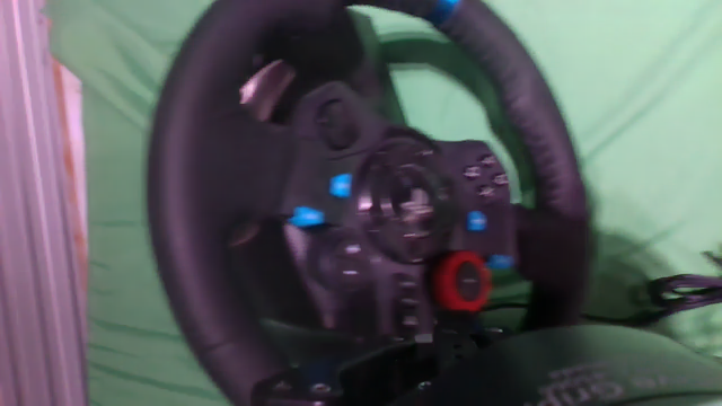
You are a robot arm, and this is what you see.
### When you look at this picture and think about how far things are from the camera, which would you say is nearer, the surface at 648,219 or the surface at 17,72?
surface at 648,219

### The surface at 44,312 vs the surface at 319,319, which is nearer the lens?
surface at 319,319

### please estimate depth for the surface at 700,116
[centimeters] Number only.
39.3

### Can you tell how far the surface at 227,19 is from the camera? [centimeters] Number only.
21.3

### I want to know how far the surface at 135,214 is from the camera. [centimeters] Number only.
49.4

